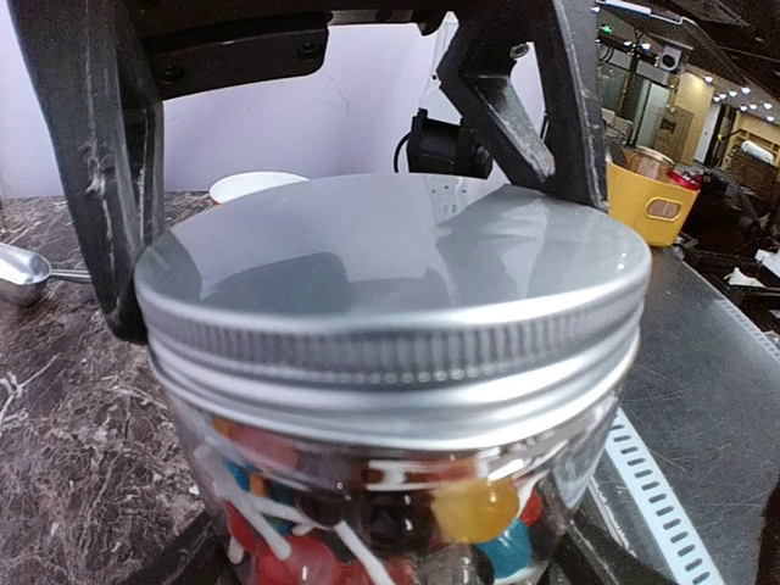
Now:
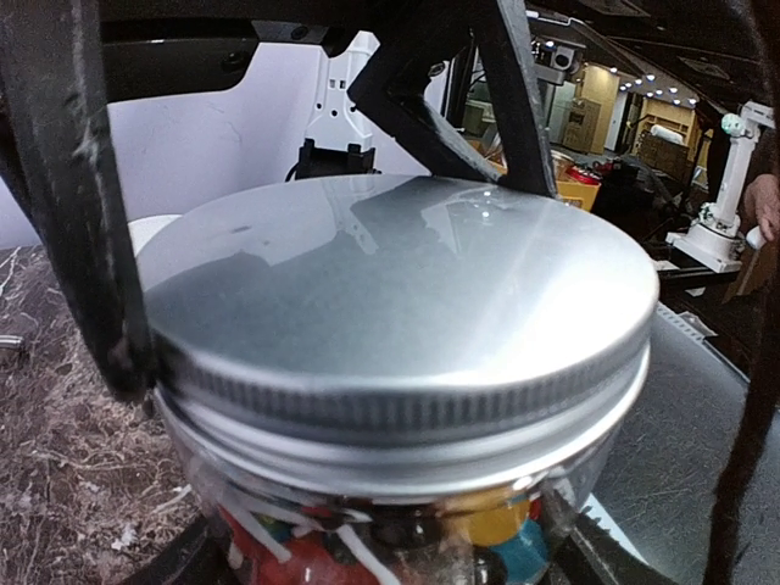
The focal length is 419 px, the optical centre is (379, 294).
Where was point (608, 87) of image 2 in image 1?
[702, 96]
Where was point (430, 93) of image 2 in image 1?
[538, 80]
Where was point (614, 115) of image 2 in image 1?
[706, 126]
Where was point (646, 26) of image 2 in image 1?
[744, 36]
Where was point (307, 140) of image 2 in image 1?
[421, 110]
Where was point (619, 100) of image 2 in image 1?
[712, 111]
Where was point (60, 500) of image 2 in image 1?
[138, 438]
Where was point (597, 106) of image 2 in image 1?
[690, 115]
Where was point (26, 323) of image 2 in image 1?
hidden
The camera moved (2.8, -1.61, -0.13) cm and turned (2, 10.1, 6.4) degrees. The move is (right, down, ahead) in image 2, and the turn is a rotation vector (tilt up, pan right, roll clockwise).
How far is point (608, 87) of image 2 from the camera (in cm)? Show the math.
Match in image 1: (702, 96)
Lens distortion: too large to triangulate
Depth by eye ≈ 355.7 cm
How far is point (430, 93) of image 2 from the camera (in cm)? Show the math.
Match in image 1: (538, 80)
Lens distortion: too large to triangulate
Depth by eye ≈ 65.9 cm
